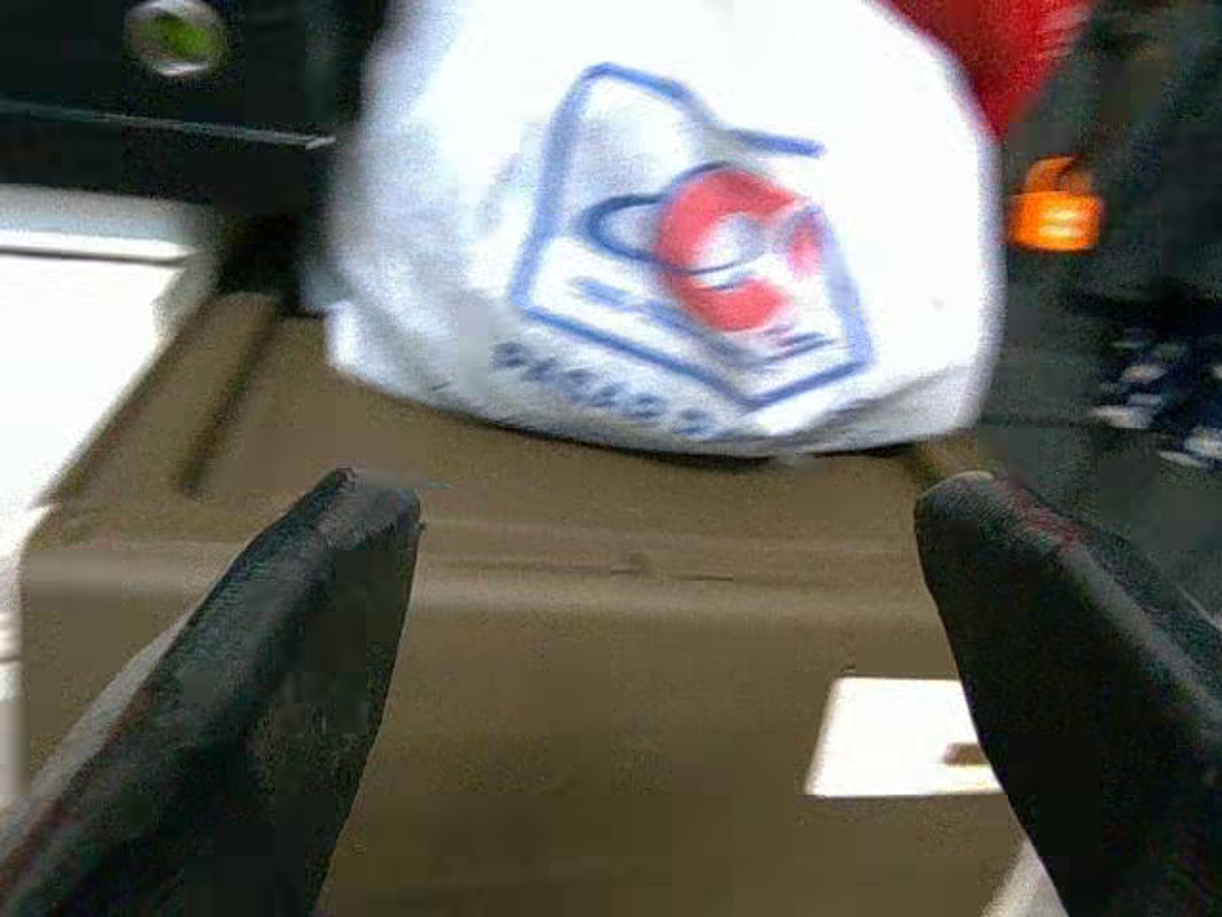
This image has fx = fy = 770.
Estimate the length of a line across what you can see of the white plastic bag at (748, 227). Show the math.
Real span ≈ 31.1 cm
Endpoints: (329, 227), (993, 227)
Span in the image = 993 - 329 = 664 px
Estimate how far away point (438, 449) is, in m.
0.325
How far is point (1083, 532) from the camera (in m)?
0.075
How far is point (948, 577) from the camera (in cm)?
9.5
